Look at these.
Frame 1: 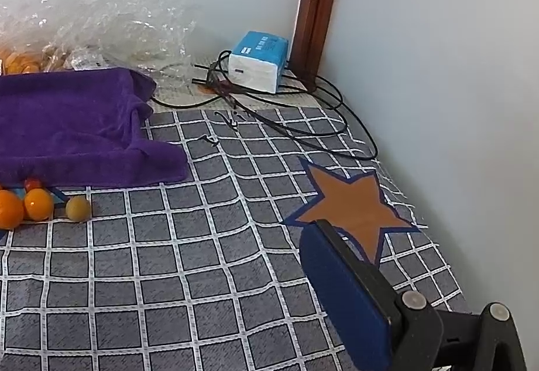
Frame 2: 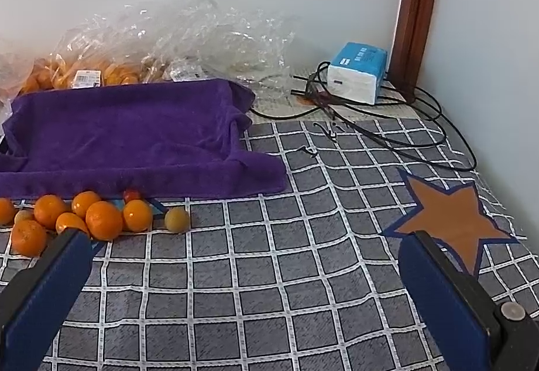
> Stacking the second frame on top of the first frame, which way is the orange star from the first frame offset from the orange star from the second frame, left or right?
Left
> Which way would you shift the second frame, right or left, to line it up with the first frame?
Left
